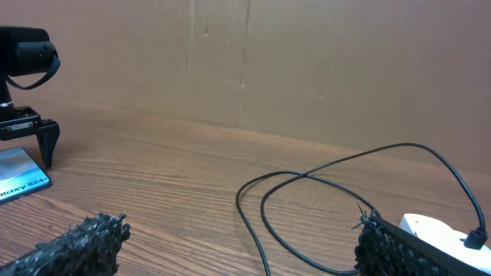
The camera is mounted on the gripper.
Question: In standard pixel coordinates, does the phone near (x=24, y=179) have a smaller x-coordinate than the black plug near (x=474, y=241)?
Answer: Yes.

Question: If you number the objects in this photo along a horizontal line so that the black plug near (x=474, y=241) gets a larger number than the phone near (x=24, y=179), do you start counting from the right or left?
Answer: Left.

